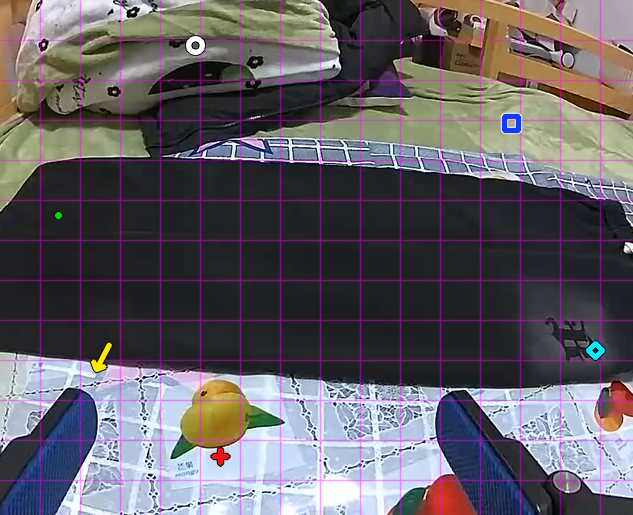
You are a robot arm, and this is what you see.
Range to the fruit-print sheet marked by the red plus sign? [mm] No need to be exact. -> 267
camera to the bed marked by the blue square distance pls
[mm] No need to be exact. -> 852
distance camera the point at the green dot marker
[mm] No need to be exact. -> 440
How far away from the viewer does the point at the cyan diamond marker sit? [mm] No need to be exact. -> 359
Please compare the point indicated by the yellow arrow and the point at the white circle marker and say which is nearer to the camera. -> point indicated by the yellow arrow
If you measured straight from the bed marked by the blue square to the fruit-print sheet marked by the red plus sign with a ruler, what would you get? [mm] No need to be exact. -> 902
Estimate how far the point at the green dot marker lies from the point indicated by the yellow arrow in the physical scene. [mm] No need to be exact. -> 238
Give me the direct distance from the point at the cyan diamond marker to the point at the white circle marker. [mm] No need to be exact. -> 686
